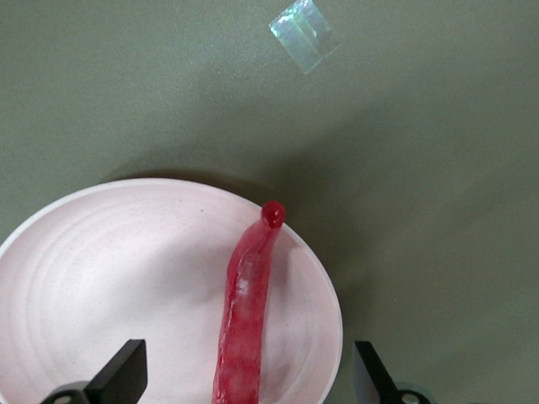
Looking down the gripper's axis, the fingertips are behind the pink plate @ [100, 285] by 3.5 centimeters.
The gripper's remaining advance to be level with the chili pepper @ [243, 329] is 2.7 centimeters.
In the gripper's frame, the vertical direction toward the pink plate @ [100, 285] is up.
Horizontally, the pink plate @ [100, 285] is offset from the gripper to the left.
